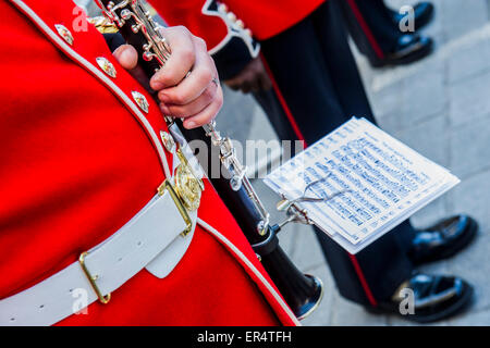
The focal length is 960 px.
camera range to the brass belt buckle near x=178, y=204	97.2 centimetres
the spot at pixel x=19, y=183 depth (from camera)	90.0 centimetres
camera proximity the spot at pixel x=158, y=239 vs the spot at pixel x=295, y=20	the spot at pixel x=158, y=239
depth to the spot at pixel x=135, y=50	100.9 centimetres
